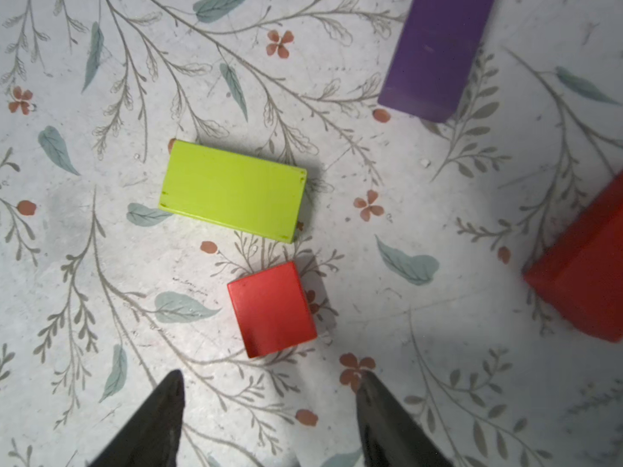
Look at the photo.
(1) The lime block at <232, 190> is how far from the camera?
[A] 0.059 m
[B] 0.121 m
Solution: [B] 0.121 m
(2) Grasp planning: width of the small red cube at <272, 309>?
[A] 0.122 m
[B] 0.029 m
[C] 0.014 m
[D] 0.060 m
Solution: [B] 0.029 m
